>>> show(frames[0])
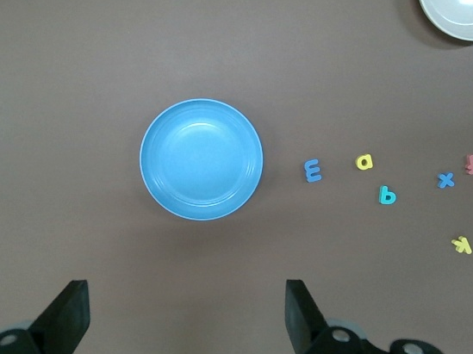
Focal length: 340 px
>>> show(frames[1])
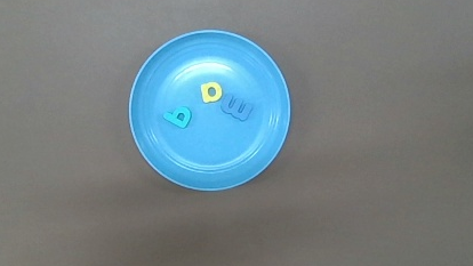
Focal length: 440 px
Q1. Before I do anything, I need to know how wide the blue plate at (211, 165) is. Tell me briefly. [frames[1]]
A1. The blue plate at (211, 165) measures 198 millimetres across.

